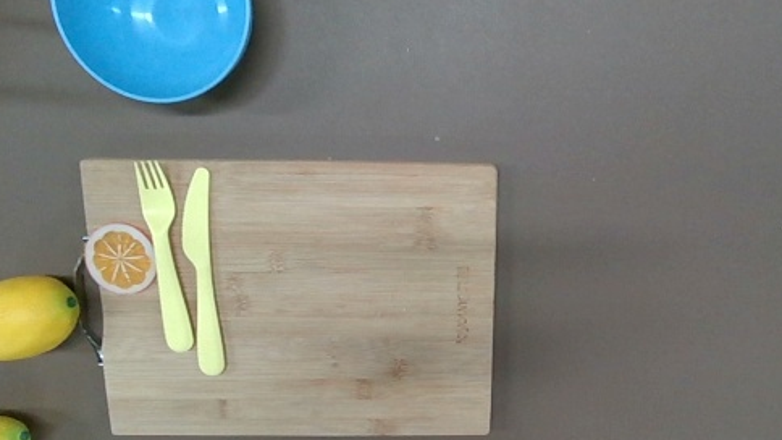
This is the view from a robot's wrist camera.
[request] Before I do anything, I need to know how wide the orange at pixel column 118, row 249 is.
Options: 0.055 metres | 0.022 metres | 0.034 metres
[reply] 0.055 metres
